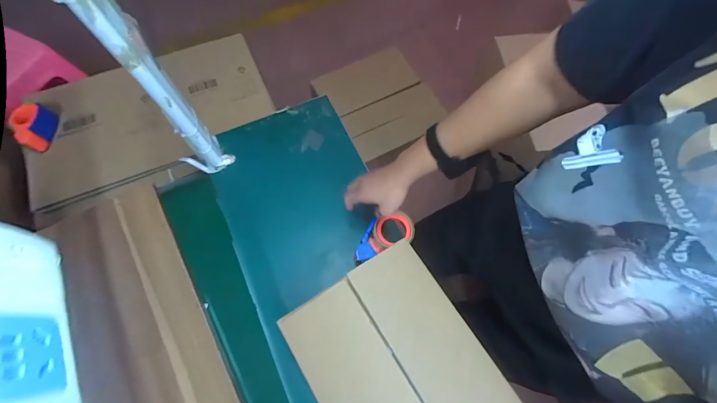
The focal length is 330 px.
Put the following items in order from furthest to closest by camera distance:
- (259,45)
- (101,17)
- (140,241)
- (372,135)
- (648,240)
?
(259,45), (372,135), (140,241), (101,17), (648,240)

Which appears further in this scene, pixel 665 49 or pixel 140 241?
pixel 140 241

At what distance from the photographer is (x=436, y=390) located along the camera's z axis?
0.466m

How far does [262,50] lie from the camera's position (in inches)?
74.91

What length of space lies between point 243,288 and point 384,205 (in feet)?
1.371

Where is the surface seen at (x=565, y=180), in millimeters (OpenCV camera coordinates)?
(198, -20, 314)

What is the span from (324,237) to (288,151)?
229mm

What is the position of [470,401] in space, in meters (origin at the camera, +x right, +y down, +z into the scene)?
(0.159, 0.285, 0.468)

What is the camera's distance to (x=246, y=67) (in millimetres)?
1059

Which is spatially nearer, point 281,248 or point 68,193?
point 281,248

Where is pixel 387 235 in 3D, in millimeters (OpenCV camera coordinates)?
(64, 74, 724)

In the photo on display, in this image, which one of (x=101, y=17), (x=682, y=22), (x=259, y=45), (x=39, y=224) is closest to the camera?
(x=682, y=22)

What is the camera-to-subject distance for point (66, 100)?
960mm

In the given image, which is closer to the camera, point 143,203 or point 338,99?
point 143,203

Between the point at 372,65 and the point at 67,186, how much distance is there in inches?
44.69

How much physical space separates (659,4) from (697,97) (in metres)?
0.072

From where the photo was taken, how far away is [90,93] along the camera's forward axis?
969mm

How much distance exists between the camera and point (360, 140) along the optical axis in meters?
1.378

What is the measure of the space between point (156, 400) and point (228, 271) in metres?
0.270

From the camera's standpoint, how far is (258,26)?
178.6 centimetres

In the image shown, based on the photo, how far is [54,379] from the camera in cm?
14.3

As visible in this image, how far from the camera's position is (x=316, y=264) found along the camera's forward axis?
0.709m

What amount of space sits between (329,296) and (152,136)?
807 mm
